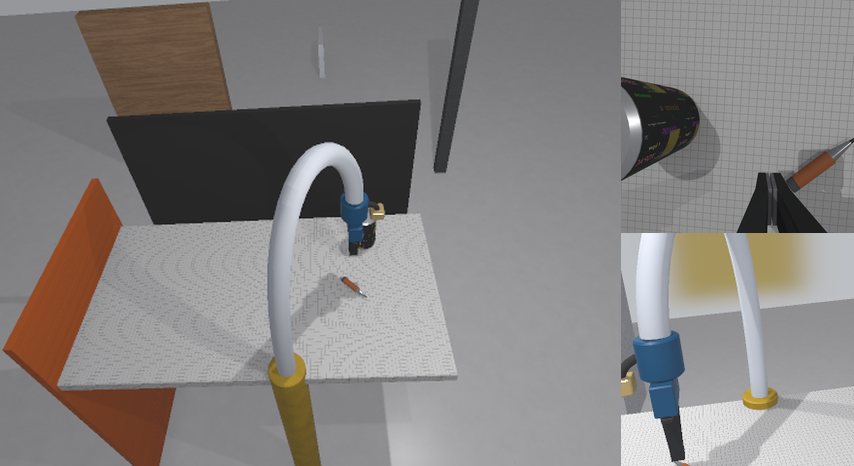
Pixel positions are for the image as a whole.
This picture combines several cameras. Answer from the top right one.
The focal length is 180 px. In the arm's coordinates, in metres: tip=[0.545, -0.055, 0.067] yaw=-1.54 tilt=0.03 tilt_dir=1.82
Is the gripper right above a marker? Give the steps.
Marker: pixel (817, 166)
Spot straight below the gripper: (766, 156)
Error right in the image ≈ 0.053 m
Error up in the image ≈ -0.005 m
Image right, in the arm's axes = (cos(yaw), sin(yaw)) = (cos(-1.54), sin(-1.54)) = (0.031, -1.000)
Image up, in the arm's axes = (-sin(yaw), cos(yaw)) = (1.000, 0.031)
Move = error right * image right + error up * image up = 0.053 * (0.031, -1.000) + (-0.005) * (1.000, 0.031) = (-0.003, -0.053) m
New position = tip + move = (0.545, -0.055) + (-0.003, -0.053) = (0.542, -0.108) m
Distance to move = sqrt((-0.003)^2 + (-0.053)^2) = 0.053 m
Lined up (within 0.02 m)? 0.053 >= 0.02, so no
